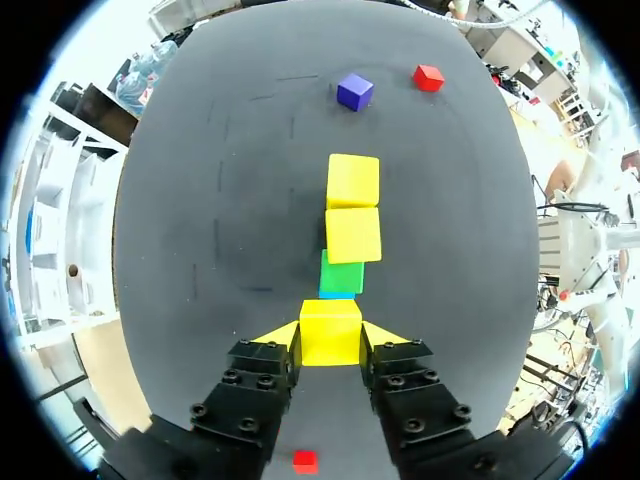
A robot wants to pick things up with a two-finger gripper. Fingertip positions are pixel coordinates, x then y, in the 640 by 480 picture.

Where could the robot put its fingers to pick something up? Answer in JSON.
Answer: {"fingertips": [[310, 214], [383, 216]]}

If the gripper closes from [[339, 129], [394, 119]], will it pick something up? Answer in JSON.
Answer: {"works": false, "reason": "misses"}

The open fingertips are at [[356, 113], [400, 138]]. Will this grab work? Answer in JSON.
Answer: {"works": false, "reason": "finger_hits_object"}

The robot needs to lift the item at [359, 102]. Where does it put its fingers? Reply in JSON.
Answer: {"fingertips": [[336, 87], [373, 108]]}

